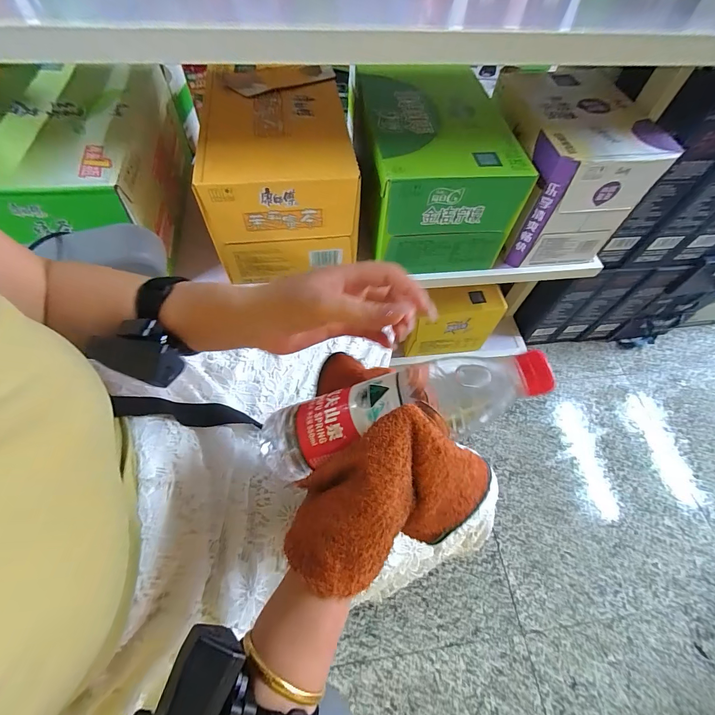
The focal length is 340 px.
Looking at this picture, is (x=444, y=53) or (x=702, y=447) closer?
(x=444, y=53)

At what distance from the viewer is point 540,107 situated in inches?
24.18

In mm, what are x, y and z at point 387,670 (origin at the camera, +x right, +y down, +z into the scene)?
(64, 661, 716)

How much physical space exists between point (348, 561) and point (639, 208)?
874 millimetres

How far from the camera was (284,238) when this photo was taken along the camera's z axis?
573 mm

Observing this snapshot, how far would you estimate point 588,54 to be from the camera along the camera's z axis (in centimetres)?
39.3

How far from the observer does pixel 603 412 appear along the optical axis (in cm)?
104.4

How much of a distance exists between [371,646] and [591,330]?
107.9 centimetres

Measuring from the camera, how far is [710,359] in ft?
3.81

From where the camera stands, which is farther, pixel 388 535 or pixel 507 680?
pixel 507 680

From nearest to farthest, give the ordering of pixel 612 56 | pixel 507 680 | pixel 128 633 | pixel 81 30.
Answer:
1. pixel 128 633
2. pixel 81 30
3. pixel 612 56
4. pixel 507 680

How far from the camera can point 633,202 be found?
60.1 centimetres

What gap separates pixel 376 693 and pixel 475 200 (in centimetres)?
97.4

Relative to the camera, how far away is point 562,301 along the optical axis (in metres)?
0.94

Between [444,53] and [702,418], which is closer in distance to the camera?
[444,53]

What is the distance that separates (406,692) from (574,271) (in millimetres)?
953

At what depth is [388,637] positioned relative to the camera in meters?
0.74

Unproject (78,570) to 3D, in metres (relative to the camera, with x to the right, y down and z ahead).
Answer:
(-0.156, 0.119, 0.189)

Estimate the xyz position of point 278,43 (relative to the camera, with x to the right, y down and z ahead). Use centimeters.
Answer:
(-8.0, -31.9, 34.5)

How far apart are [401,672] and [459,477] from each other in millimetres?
748

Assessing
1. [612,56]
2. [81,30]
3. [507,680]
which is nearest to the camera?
[81,30]

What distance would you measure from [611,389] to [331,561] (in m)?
1.19

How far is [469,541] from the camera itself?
444mm
